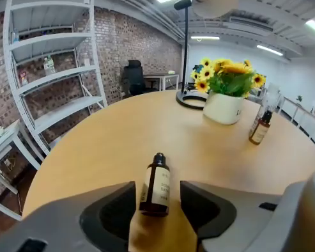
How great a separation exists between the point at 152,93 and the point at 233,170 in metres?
0.515

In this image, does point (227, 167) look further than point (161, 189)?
Yes

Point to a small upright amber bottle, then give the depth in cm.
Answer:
(156, 186), 8.6 cm

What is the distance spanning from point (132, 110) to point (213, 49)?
19.991ft

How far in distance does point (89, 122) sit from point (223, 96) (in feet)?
1.292

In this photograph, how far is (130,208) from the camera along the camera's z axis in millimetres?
73

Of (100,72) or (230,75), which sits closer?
(230,75)

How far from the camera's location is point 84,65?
1.292 metres

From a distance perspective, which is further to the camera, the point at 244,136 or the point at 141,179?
the point at 244,136

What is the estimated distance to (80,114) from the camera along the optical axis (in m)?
1.473

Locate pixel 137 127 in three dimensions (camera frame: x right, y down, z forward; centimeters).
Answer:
(-5.0, 0.2, 24.1)

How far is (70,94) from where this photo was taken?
1232 mm

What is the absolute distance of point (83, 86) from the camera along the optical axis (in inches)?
52.32

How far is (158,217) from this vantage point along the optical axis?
0.260 ft

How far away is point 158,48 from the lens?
3000 millimetres

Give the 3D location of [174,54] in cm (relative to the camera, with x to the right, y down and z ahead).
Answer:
(80.7, -348.9, 409.2)

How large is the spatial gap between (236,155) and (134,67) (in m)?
2.342

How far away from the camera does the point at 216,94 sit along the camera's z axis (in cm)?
22.7
